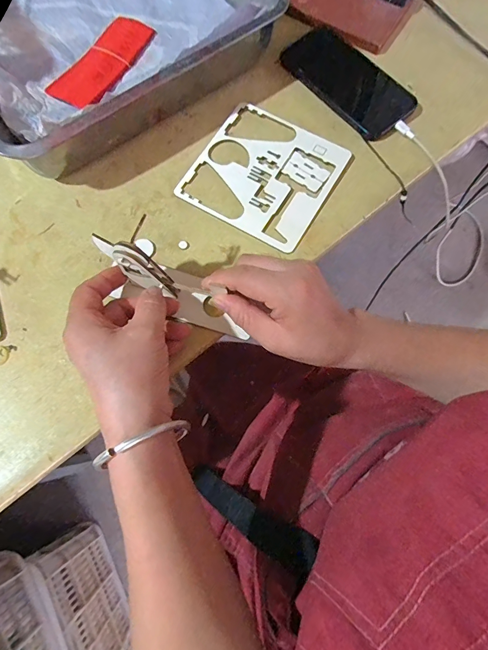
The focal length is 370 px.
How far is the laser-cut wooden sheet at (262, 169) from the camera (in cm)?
39.4
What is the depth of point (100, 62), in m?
0.420
